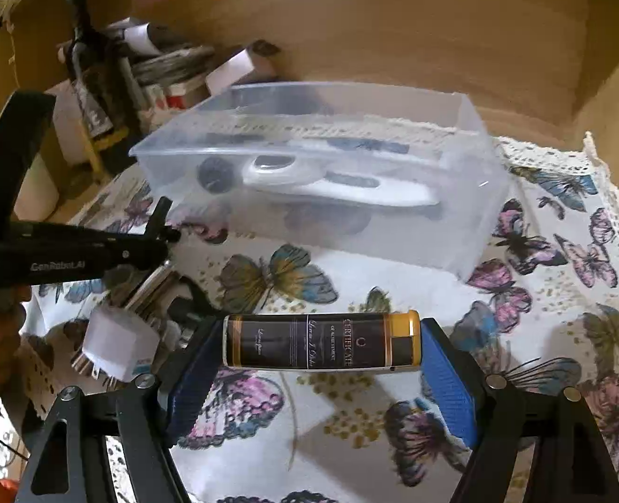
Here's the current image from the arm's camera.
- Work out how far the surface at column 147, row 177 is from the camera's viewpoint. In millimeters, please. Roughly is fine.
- 205 millimetres
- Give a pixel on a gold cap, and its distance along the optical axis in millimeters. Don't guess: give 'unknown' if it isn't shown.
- column 408, row 327, 104 millimetres
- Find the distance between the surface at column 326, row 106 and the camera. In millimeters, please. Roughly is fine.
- 291 millimetres
